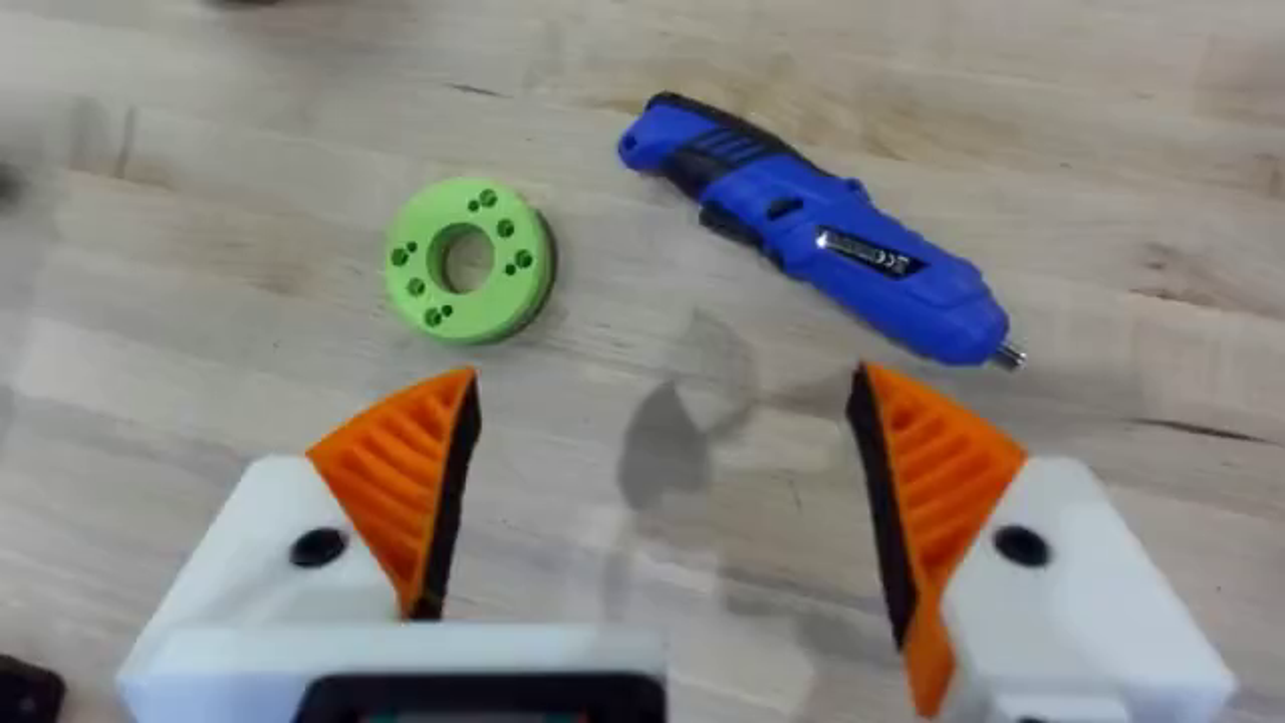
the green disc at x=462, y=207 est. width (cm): 9
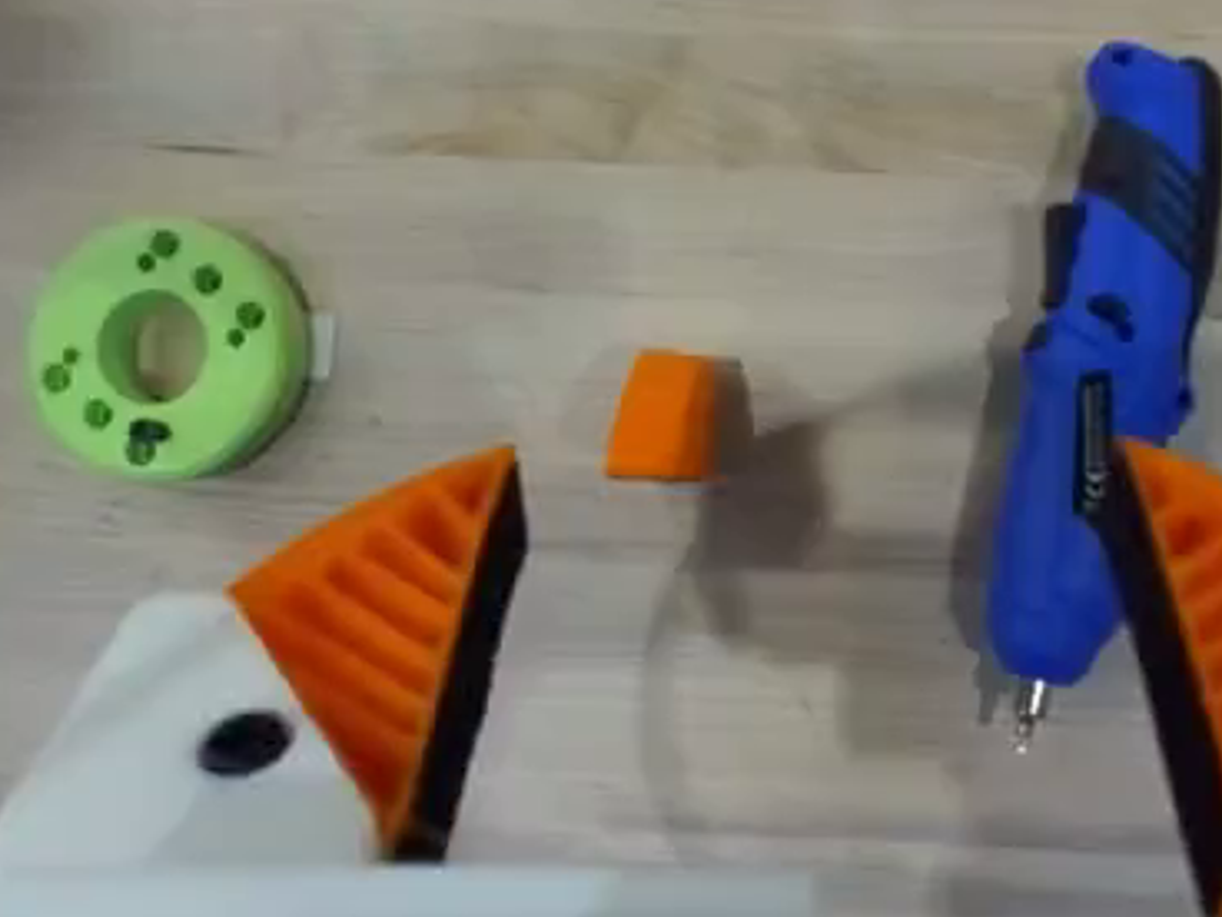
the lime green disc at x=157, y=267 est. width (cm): 9
